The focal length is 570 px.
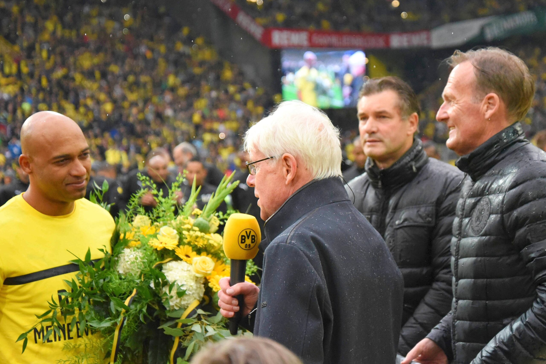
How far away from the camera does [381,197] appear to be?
2945 millimetres

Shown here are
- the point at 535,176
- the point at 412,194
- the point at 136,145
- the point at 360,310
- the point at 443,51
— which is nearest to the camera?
the point at 360,310

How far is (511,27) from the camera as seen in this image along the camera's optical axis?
19188 mm

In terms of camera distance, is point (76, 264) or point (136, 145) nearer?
point (76, 264)

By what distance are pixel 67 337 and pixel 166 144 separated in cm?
1421

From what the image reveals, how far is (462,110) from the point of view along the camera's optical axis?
2.23 m

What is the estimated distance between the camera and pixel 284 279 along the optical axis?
56.4 inches

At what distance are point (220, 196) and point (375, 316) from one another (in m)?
0.90

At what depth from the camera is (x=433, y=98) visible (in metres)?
20.9

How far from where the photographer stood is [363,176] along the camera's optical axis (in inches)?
126

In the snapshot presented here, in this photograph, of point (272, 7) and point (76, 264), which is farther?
point (272, 7)

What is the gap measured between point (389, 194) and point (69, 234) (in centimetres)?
157

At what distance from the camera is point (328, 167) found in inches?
66.4

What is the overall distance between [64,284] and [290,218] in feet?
3.12

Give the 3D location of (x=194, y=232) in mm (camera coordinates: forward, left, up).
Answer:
(2135, 293, -191)

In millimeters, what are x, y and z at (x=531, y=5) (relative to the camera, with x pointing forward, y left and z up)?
(19781, -8949, 6116)

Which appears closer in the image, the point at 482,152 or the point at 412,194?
the point at 482,152

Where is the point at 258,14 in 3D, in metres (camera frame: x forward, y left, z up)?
(21.64, 0.55, 6.36)

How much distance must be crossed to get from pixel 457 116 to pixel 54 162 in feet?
5.13

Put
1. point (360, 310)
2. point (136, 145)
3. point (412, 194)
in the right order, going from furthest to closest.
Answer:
1. point (136, 145)
2. point (412, 194)
3. point (360, 310)

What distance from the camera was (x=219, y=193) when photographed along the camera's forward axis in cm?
234

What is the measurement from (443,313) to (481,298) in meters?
0.59

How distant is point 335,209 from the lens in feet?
5.41
